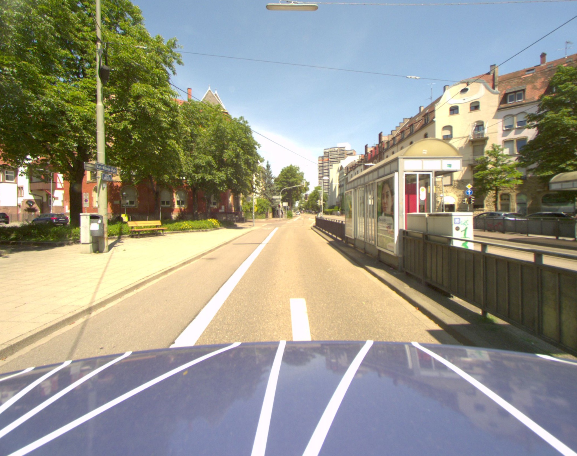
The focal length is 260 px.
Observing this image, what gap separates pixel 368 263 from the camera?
772 cm

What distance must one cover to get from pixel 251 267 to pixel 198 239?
26.0ft

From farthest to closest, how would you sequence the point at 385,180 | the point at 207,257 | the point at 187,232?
the point at 187,232, the point at 207,257, the point at 385,180

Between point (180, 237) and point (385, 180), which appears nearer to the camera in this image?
point (385, 180)

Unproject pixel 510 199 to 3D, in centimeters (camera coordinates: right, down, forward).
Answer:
(2947, -389, 3458)

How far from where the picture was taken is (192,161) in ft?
62.8

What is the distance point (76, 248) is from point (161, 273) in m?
6.09

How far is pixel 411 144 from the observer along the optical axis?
4684cm

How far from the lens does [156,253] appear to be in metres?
9.72

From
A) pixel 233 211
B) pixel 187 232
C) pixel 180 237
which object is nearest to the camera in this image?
pixel 180 237

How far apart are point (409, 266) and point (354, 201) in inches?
176

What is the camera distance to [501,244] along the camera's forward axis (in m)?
12.1

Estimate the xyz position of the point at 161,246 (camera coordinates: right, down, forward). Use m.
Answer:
(-5.61, 0.82, 11.28)

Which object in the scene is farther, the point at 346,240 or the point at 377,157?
the point at 377,157

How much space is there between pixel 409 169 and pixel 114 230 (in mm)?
13385

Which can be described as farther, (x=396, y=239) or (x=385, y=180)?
(x=385, y=180)

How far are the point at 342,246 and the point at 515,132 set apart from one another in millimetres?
37713

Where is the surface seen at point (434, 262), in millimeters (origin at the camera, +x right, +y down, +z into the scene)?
(2433, 570, 4383)

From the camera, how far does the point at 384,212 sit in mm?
6464

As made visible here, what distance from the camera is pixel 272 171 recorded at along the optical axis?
57.0 meters

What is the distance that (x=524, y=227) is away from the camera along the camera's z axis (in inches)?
534

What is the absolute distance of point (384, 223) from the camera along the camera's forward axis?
6.36 m

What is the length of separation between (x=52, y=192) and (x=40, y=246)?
1657 inches
